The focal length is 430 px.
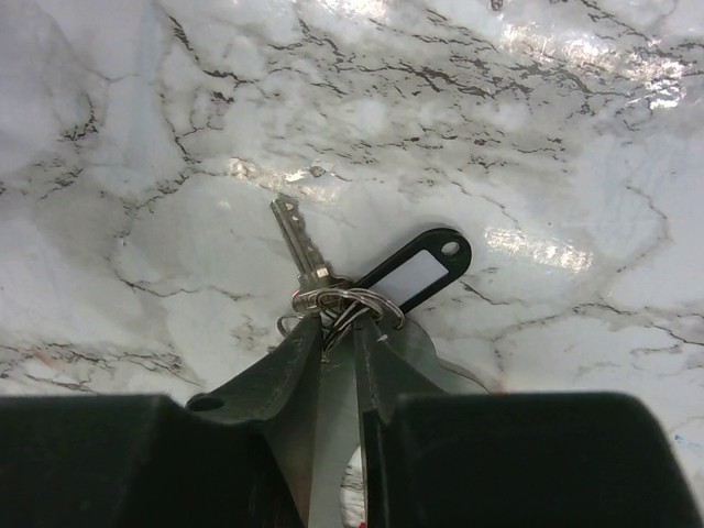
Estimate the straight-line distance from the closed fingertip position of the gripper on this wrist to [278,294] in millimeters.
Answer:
28

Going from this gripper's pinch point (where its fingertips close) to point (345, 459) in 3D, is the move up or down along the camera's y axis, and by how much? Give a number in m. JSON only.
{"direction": "down", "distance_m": 0.066}

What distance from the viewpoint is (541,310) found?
149mm

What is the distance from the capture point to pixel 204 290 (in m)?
0.168

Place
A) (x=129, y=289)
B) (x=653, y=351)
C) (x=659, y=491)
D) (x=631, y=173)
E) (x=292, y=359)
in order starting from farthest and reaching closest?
(x=129, y=289) → (x=653, y=351) → (x=631, y=173) → (x=292, y=359) → (x=659, y=491)

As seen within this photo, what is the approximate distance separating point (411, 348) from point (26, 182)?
0.512 feet

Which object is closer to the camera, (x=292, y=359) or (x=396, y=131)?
(x=292, y=359)

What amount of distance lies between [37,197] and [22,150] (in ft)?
0.058

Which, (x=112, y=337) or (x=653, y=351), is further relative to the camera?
(x=112, y=337)

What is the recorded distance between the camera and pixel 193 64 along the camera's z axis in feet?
0.435

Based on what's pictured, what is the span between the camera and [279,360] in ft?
0.332

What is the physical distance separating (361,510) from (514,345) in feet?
0.384

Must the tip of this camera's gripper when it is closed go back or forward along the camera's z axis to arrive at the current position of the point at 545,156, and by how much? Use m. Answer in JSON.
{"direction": "back", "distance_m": 0.021}

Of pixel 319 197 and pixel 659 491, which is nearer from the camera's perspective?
pixel 659 491

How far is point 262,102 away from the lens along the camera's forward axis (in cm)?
13.4

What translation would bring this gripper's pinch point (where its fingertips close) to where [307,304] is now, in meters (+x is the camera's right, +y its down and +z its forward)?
(-0.011, -0.006, 0.008)

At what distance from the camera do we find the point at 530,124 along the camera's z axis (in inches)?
4.92

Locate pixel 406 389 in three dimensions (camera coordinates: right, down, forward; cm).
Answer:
(1.0, 2.4, 8.3)

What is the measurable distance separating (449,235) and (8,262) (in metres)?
0.178

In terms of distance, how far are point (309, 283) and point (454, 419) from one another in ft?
0.410

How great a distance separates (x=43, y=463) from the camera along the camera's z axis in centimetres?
3.1

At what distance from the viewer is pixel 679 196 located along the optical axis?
127mm

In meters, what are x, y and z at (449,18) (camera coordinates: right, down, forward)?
(0.026, -0.068, 0.117)

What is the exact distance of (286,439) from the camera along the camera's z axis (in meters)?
0.075

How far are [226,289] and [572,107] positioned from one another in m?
0.132

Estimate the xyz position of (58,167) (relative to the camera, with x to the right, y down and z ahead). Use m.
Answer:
(-0.107, -0.036, 0.155)

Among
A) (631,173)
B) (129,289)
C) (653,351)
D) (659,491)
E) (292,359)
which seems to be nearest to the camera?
(659,491)
